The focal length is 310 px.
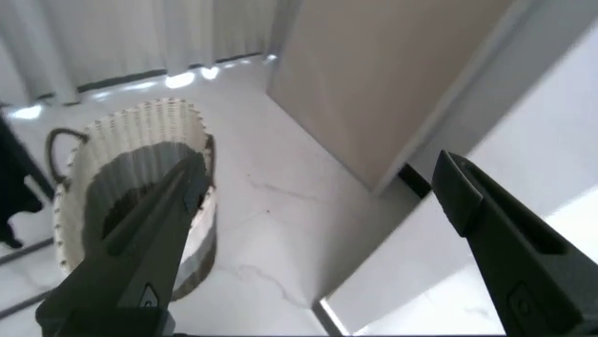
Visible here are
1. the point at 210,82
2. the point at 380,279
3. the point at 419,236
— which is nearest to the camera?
the point at 419,236

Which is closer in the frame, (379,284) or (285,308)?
(379,284)

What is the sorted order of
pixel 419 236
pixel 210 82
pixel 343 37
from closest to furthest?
pixel 419 236 → pixel 343 37 → pixel 210 82

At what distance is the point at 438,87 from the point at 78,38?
1400 mm

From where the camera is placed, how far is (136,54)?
1433 millimetres

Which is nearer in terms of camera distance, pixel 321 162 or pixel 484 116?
pixel 484 116

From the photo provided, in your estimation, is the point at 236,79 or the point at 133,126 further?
the point at 236,79

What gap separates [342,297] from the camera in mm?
888

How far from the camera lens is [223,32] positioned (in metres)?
1.64

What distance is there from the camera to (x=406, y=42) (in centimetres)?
107.9

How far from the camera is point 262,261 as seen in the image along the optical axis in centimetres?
110.7

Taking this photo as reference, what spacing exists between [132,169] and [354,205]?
889mm

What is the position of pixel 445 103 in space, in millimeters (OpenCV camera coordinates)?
(507, -224, 1063)

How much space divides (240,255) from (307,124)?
0.75m

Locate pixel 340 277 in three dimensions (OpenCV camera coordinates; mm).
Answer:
(156, 404, 1143)

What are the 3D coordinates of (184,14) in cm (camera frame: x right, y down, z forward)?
(-53.5, -71.7, 142.4)

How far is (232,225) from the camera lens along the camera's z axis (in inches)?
45.68

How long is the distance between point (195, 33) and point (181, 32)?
77 millimetres

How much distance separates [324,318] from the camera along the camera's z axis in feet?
3.32

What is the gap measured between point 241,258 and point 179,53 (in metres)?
1.07

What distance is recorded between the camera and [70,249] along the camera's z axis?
0.59 meters

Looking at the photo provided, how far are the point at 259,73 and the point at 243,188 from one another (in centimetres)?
82.4

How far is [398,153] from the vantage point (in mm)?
1261
